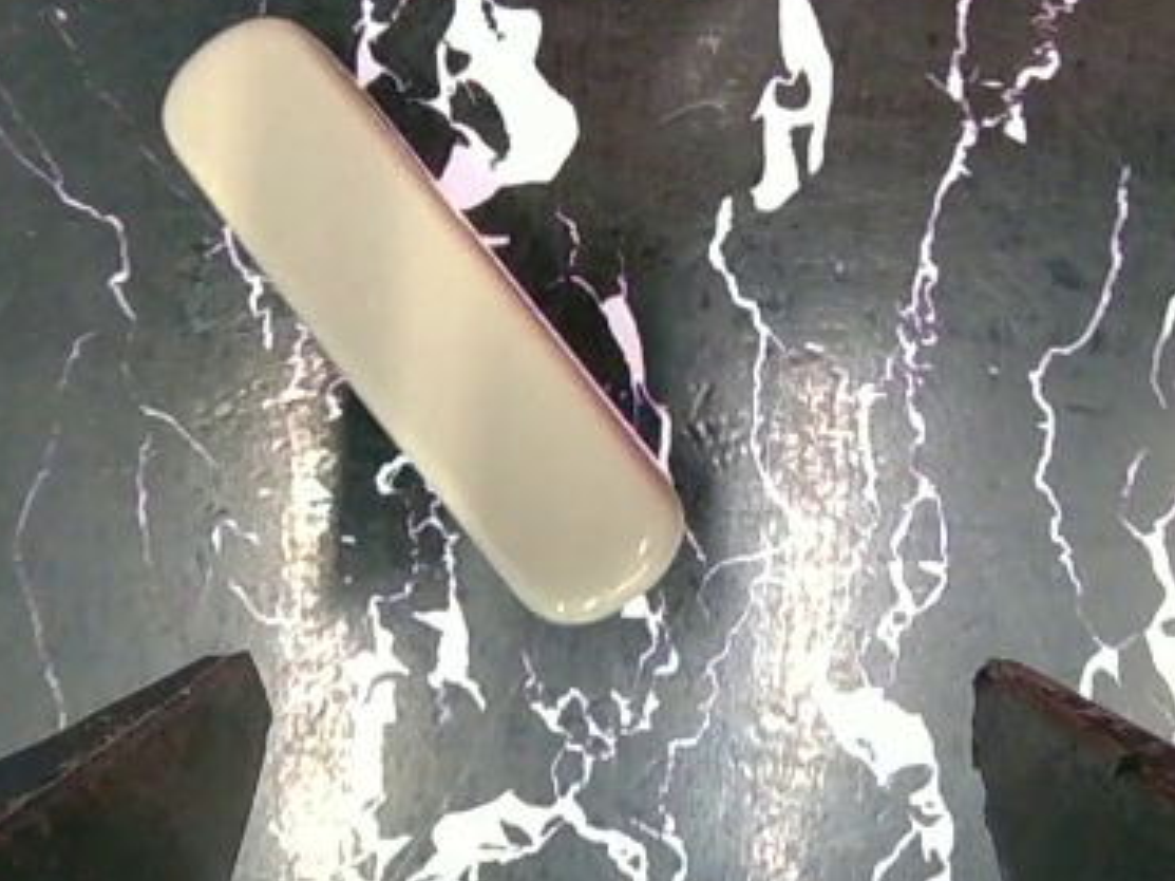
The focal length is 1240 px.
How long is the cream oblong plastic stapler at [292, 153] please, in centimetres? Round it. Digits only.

10

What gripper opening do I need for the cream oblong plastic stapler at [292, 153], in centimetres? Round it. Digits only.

3

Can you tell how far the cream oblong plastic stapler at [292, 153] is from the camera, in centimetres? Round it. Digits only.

18

